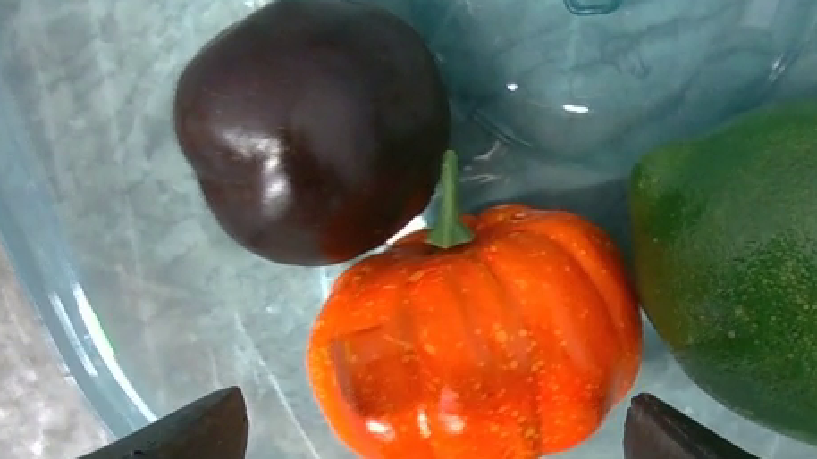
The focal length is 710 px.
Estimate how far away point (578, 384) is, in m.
0.14
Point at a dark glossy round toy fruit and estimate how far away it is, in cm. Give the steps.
Position in the image: (311, 108)
Edges: (259, 9), (378, 245)
Size in the image = sqrt((378 - 259)^2 + (245 - 9)^2) = 264 px
Actual size ≈ 5.9 cm
Depth = focal length * actual size / size in the image = 710 * 5.9 / 264 = 15.9 cm
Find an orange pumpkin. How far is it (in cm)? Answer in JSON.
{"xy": [474, 345], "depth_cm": 14.3}
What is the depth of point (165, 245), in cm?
25.3
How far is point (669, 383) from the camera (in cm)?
21.3
